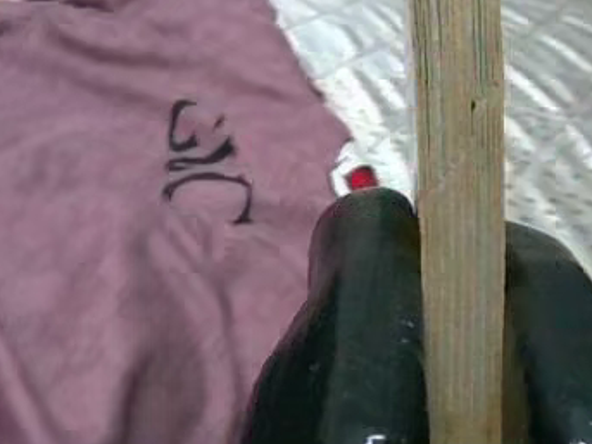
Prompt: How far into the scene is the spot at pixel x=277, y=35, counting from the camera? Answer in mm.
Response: It's roughly 581 mm from the lens.

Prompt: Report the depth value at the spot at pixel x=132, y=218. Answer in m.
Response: 0.291 m or so.

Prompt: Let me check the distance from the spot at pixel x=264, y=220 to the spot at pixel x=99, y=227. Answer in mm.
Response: Best guess: 94 mm.

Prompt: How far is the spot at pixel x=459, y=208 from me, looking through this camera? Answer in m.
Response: Looks like 0.065 m.

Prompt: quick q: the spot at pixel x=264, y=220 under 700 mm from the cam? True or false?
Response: True.

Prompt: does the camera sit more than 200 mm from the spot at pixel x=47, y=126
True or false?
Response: True.

